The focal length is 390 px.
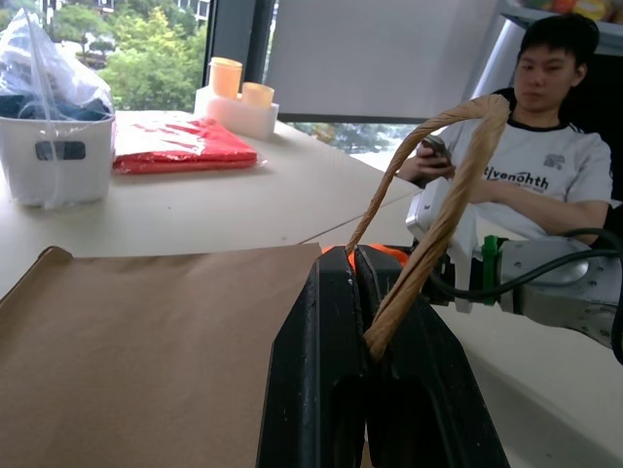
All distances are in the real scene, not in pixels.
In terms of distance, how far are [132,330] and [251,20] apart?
94.3 centimetres

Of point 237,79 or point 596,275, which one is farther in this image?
point 237,79

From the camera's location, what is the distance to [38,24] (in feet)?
1.188

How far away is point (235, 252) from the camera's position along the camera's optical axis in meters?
0.364

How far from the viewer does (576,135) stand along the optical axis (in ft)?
3.030

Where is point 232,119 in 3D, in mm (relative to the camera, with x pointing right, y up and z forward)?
(-147, 213, 704)

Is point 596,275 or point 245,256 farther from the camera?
point 245,256

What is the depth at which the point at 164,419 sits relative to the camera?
0.210 meters

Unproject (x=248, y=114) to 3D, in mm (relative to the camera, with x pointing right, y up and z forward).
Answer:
(-117, 221, 702)

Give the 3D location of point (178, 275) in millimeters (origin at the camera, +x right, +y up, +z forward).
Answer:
(-111, -32, 319)

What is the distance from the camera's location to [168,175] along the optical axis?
0.508m

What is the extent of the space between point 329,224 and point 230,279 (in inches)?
7.80

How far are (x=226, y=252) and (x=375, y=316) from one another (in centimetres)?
31.3

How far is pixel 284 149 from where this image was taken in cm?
73.3

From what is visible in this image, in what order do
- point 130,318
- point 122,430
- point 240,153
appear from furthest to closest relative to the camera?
point 240,153
point 130,318
point 122,430

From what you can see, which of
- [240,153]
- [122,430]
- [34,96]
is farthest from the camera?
[240,153]

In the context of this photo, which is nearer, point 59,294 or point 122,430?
point 122,430

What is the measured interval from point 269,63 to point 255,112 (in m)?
0.392

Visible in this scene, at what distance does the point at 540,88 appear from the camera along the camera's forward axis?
0.895 m

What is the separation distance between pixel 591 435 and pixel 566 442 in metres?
0.029

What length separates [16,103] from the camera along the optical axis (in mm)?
348

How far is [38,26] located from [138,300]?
28.7 centimetres

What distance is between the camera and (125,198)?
0.431 metres
